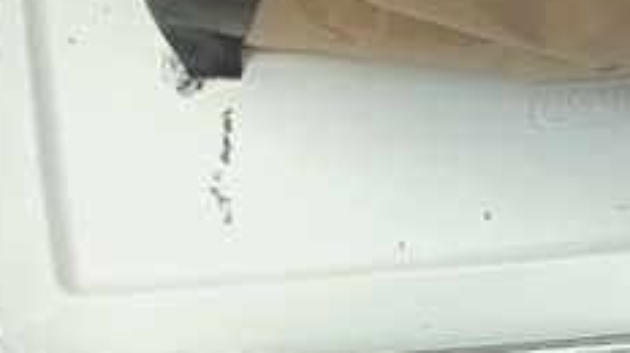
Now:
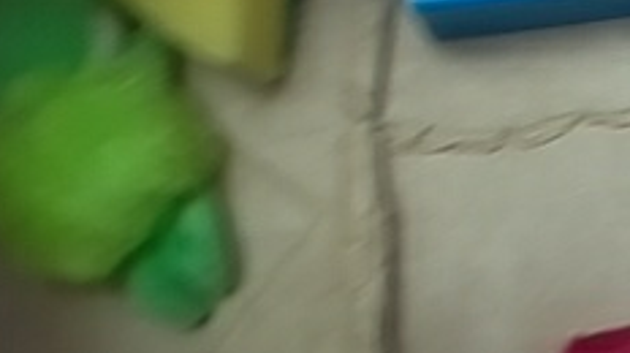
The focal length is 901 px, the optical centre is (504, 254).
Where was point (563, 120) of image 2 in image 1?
out of view
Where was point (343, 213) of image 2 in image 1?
out of view
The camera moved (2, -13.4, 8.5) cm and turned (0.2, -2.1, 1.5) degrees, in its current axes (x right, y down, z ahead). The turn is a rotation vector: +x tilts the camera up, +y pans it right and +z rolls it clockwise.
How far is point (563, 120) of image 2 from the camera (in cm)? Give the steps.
In image 1: out of view, so can't triangulate
Depth ≈ 18.5 cm
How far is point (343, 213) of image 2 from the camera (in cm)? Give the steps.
In image 1: out of view, so can't triangulate
Depth ≈ 18.5 cm
